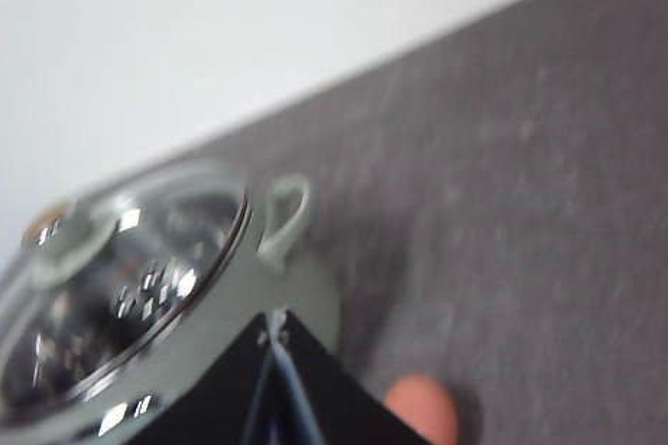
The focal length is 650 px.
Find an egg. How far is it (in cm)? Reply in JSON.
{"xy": [427, 412], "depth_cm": 34.4}
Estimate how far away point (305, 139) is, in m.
0.758
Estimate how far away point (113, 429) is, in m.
0.348
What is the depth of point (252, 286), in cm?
38.0
